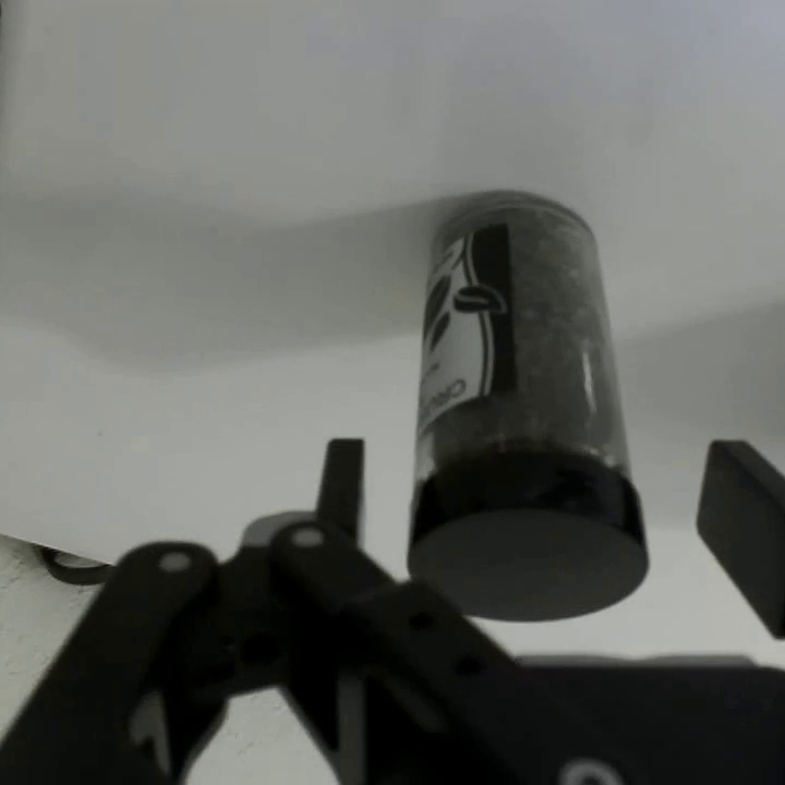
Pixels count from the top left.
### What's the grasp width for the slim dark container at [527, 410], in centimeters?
4.1cm

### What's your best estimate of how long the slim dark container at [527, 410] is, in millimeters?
Somewhere around 97mm.

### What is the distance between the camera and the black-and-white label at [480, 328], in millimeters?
Looks like 164mm.

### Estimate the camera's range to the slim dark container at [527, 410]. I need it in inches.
I'd estimate 5.8in.

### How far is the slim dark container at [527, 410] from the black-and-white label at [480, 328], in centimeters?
Around 2.4cm.

